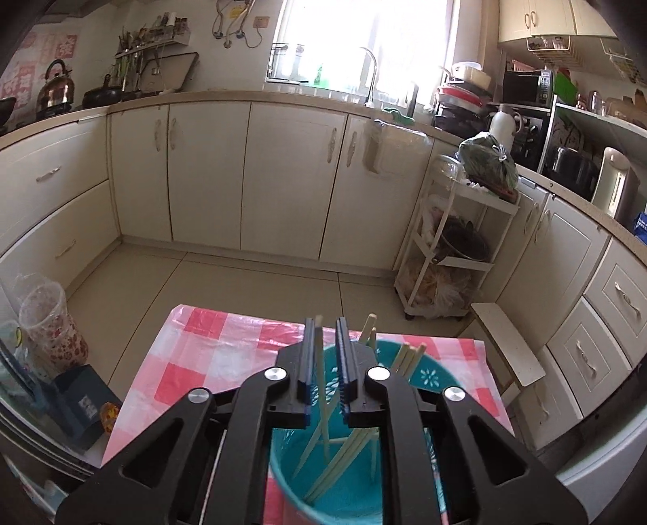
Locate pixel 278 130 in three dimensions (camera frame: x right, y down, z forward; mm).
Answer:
(-162, -503, 842)

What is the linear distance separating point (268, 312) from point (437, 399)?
0.932 meters

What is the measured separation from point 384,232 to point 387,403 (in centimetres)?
107.7

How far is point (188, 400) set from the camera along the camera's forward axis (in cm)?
6.1

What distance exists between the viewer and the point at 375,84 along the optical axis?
3.921 ft

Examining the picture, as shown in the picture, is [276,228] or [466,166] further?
[276,228]

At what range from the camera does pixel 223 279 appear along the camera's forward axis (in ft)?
3.466

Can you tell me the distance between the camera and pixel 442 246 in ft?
2.947

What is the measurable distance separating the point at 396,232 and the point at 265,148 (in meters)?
0.670

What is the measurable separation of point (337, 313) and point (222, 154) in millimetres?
810

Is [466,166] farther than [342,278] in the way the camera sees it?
No

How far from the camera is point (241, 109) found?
78.4 centimetres

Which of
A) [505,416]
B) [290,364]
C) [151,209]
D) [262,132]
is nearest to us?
[290,364]

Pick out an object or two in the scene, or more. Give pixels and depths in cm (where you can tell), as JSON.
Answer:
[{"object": "low wooden stool", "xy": [506, 343], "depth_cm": 61.8}, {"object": "teal cut-out basket", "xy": [434, 372]}, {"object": "plastic-lined bin", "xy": [44, 319]}, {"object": "white trolley rack", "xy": [452, 242], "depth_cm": 92.4}]

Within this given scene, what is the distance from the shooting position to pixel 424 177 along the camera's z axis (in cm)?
94.6

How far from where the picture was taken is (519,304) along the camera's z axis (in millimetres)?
748

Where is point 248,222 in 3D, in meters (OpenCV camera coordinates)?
(-0.322, -0.178, 1.056)

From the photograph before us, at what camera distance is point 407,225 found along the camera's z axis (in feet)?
3.511
